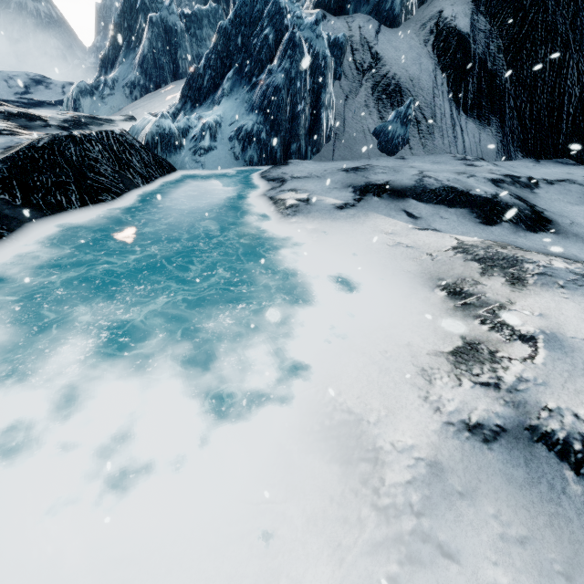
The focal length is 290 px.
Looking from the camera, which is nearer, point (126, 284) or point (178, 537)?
point (178, 537)

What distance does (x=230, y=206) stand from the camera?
25.4 ft

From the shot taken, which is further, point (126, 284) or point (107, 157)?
point (107, 157)

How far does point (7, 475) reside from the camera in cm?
232

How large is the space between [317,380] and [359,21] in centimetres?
1962

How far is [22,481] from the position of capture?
7.53ft

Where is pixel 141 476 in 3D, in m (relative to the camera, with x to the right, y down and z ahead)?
(-1.21, 1.49, 2.36)

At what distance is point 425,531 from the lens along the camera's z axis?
1.98 metres

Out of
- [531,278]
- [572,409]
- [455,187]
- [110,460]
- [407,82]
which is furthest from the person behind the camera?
[407,82]

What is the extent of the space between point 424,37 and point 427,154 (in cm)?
724

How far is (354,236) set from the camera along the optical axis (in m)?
6.10

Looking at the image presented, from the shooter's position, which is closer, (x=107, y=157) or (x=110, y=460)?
(x=110, y=460)

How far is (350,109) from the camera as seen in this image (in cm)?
1363

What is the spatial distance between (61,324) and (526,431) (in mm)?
5223

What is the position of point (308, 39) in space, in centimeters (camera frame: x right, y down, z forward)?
(72, -1075, 1245)

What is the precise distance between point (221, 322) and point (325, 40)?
14561 mm

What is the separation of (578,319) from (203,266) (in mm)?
5403

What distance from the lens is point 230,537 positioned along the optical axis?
80.0 inches

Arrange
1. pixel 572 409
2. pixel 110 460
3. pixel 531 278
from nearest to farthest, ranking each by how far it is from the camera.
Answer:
pixel 110 460, pixel 572 409, pixel 531 278

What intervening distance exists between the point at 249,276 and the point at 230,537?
3.60m

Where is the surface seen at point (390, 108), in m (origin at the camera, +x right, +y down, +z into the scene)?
(4.50, -8.44, 13.41)

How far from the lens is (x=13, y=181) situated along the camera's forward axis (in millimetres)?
6020

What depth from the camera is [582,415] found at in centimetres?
257
